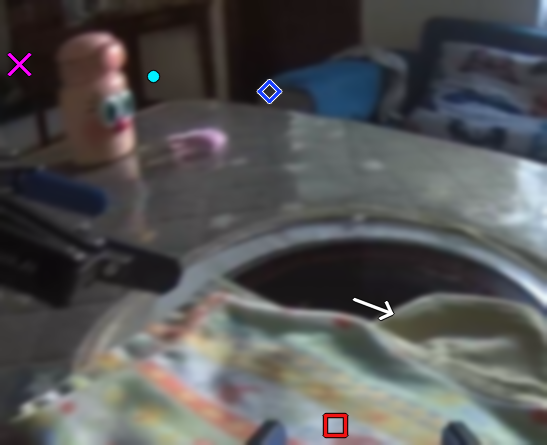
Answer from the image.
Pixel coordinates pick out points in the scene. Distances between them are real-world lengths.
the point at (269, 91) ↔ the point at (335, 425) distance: 1.4 meters.
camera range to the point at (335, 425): 0.2 meters.
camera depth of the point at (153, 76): 3.2 meters.
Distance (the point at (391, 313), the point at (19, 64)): 5.3 meters.
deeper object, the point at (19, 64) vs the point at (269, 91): The point at (19, 64).
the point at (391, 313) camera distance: 0.3 meters.
